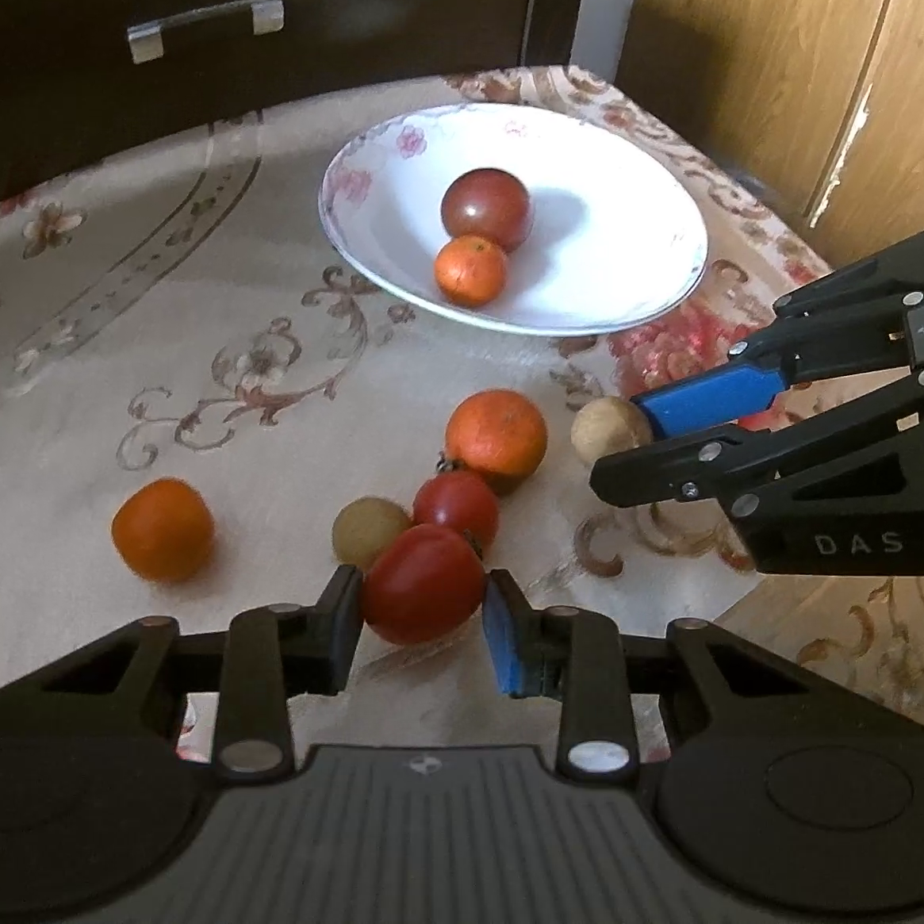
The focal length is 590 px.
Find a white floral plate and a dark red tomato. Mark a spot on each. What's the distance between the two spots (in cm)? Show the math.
White floral plate: at (615, 249), depth ≈ 27.6 cm
Dark red tomato: at (425, 585), depth ≈ 14.5 cm
Offset in the image plane ≈ 16.4 cm
Depth offset = 27.6 − 14.5 = 13.1 cm
Straight-line distance = √(offset in the image plane² + depth offset²) = √(16.4² + 13.1²) = 21.0 cm
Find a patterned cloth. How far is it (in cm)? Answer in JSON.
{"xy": [156, 313], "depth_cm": 25.1}
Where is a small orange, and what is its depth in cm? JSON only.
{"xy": [161, 531], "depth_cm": 16.6}
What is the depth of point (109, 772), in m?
0.050
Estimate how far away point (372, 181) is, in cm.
28.0
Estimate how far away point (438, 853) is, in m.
0.044
